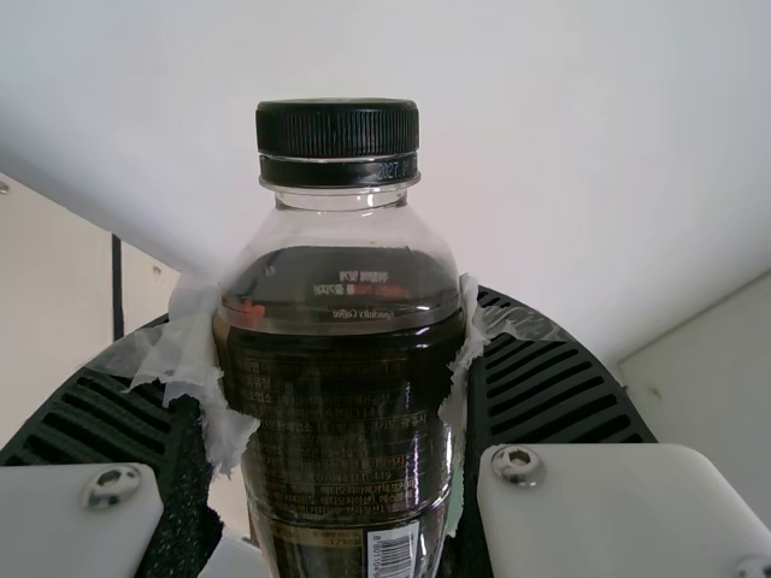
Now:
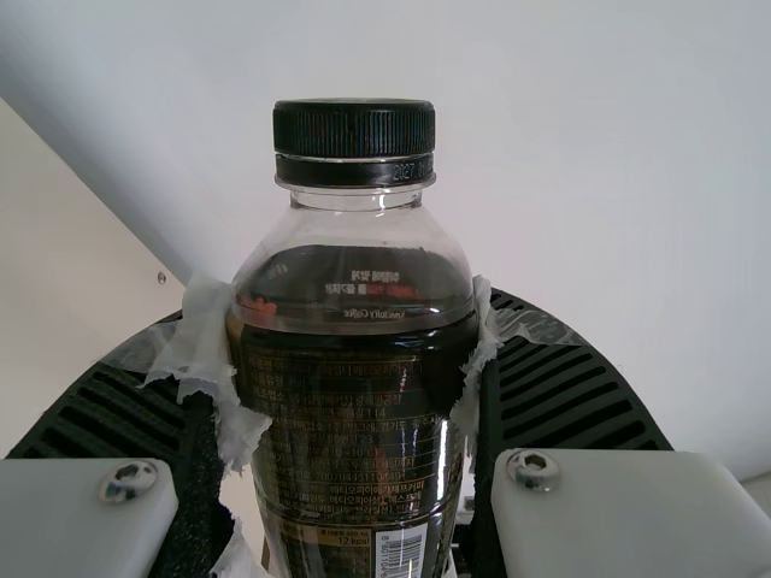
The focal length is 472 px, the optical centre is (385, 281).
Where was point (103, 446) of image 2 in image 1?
on the gripper
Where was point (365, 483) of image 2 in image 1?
moved
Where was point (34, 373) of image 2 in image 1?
out of view
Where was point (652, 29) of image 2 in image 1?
out of view
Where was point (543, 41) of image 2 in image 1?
out of view
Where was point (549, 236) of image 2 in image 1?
[469, 46]
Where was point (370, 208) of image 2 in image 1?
moved
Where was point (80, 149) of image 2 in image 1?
out of view
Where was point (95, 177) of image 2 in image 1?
out of view
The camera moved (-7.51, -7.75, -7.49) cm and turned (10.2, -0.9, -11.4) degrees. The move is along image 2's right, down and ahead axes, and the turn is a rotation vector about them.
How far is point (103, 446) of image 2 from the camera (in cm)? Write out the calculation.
Match in image 1: it moves with the camera, so can't triangulate
Depth by eye ≈ 7.7 cm
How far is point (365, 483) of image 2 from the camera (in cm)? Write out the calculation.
Match in image 1: it moved, so can't triangulate
Depth by eye ≈ 10.0 cm
